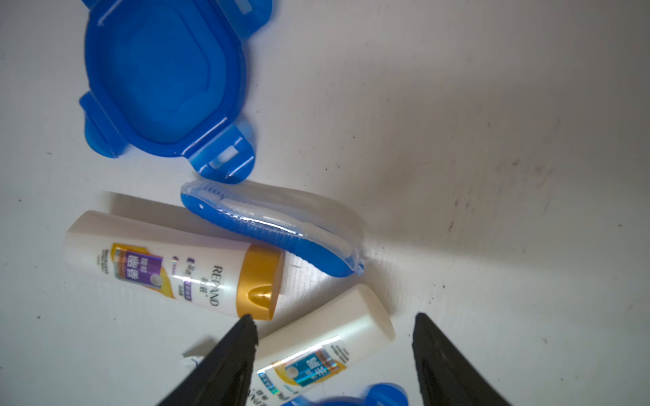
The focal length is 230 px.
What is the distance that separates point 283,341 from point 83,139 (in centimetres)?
16.3

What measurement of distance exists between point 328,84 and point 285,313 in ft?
0.442

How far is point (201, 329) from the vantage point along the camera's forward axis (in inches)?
6.14

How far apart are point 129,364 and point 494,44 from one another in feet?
0.984

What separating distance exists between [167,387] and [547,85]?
30.2 cm

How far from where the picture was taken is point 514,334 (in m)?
0.145

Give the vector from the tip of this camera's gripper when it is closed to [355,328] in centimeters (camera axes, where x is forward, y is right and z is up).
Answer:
(3.0, 1.3, -1.6)

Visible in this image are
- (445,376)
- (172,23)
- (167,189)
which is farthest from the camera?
(167,189)

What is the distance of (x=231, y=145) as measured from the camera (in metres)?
0.126

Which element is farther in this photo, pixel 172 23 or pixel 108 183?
pixel 108 183

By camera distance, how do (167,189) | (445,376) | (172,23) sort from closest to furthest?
1. (445,376)
2. (172,23)
3. (167,189)

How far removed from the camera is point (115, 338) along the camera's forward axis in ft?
0.529

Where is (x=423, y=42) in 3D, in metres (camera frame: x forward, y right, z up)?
(0.117, 0.048, 0.075)

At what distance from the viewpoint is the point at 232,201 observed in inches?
5.22

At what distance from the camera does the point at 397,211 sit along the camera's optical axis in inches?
5.29

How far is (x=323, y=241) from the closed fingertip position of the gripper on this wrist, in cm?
4.5

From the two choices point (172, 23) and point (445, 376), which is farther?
point (172, 23)

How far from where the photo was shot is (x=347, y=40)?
11.8 centimetres

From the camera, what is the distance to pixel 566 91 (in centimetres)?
11.8

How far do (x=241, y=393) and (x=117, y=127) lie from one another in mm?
140

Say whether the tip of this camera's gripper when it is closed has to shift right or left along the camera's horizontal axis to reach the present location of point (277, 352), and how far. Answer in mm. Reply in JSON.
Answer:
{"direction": "left", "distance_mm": 32}

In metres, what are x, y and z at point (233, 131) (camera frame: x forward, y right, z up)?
(0.124, -0.053, 0.034)

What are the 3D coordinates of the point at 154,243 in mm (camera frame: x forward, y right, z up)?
(128, -99, -24)

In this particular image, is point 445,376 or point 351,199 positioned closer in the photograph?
point 445,376

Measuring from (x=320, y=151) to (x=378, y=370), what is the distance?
144mm

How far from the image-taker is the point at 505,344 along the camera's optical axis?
0.483ft

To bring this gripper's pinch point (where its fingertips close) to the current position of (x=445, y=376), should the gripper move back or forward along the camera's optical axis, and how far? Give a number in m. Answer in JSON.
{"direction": "back", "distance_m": 0.023}
